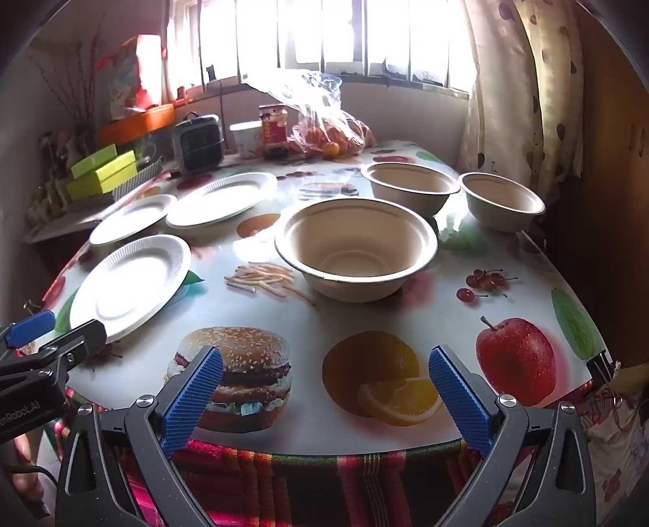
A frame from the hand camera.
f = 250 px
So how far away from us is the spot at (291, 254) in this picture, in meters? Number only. 0.192
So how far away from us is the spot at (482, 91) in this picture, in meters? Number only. 0.403
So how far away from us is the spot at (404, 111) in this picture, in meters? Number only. 0.652
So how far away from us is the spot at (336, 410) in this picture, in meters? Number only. 0.134
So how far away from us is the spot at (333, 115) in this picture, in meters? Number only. 0.520
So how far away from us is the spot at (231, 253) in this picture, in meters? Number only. 0.256
